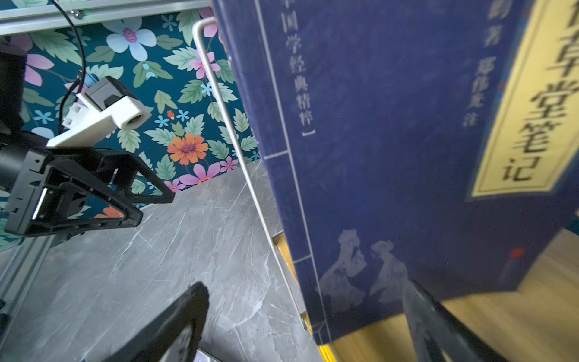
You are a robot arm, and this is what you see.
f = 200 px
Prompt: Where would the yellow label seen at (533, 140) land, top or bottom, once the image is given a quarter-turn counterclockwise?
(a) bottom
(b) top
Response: (b)

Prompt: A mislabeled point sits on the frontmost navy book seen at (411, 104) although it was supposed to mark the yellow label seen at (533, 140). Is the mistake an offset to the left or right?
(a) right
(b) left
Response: (b)

